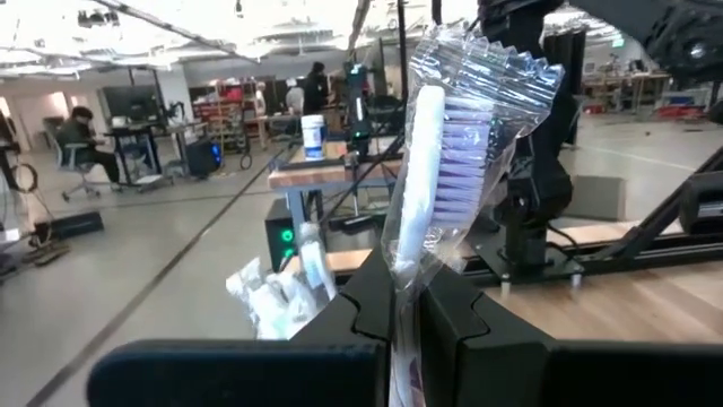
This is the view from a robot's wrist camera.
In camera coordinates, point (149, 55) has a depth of 15ft.
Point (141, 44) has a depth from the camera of 15ft.
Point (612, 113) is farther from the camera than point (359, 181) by 12ft.
